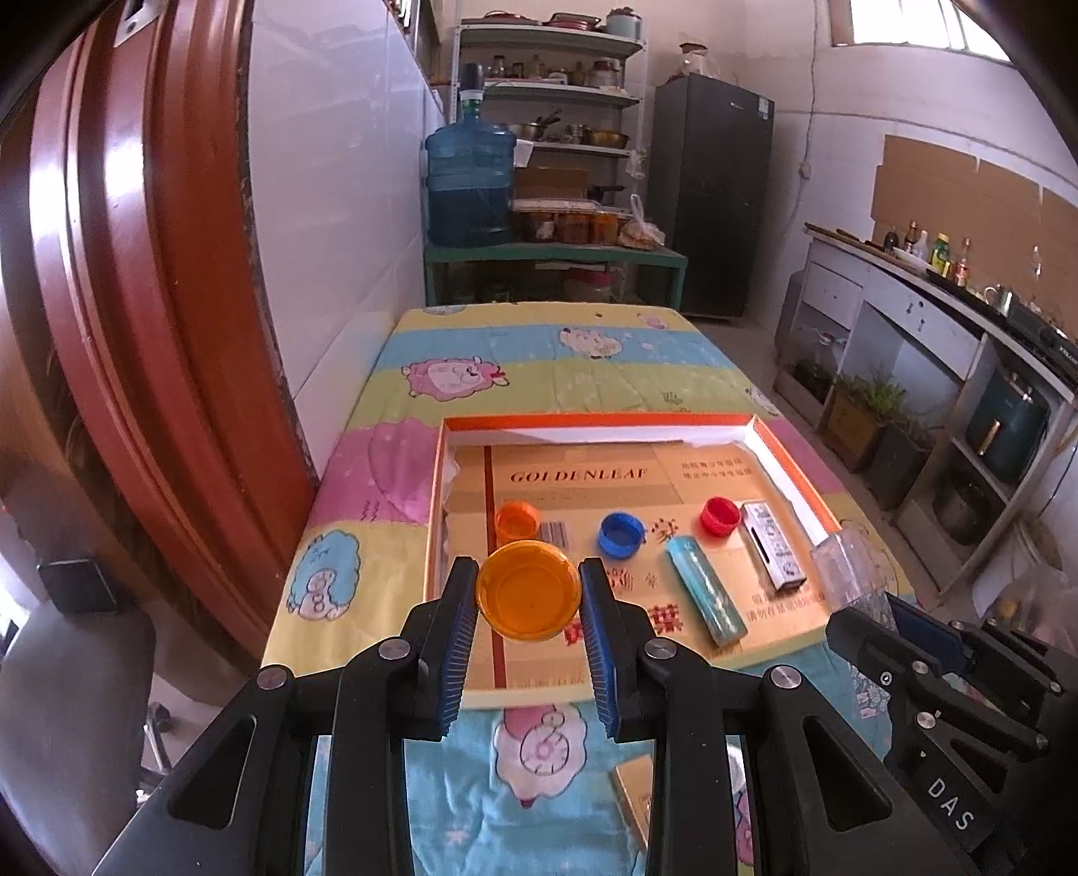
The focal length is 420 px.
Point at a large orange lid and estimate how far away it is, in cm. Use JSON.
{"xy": [527, 590], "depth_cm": 11.7}
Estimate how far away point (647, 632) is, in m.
0.09
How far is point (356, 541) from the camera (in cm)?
27.5
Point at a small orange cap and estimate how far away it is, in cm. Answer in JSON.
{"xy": [517, 521], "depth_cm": 27.9}
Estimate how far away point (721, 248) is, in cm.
195.7
